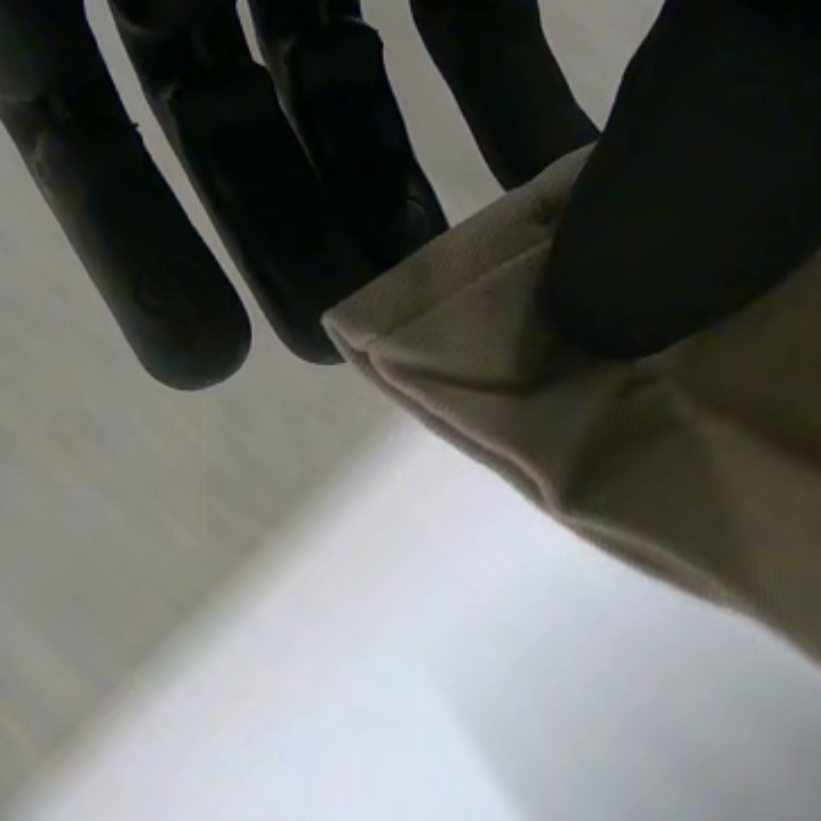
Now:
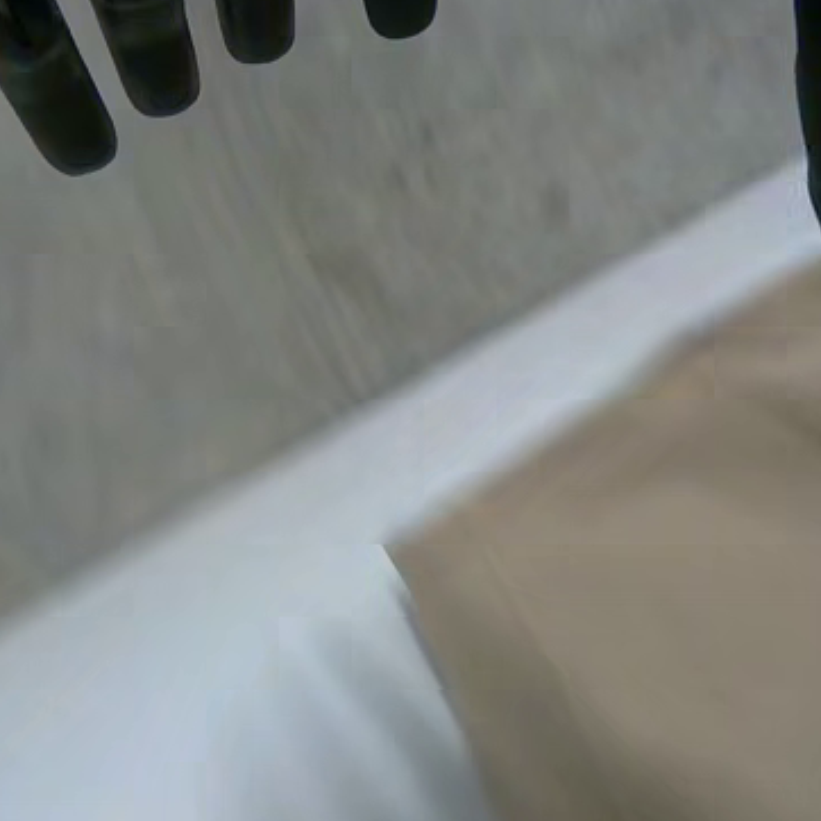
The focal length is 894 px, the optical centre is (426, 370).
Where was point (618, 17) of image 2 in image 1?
out of view
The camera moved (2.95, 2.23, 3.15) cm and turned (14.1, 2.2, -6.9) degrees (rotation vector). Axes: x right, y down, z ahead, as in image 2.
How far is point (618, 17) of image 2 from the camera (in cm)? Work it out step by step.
Same point in image 1: out of view, so can't triangulate
Depth ≈ 70.5 cm
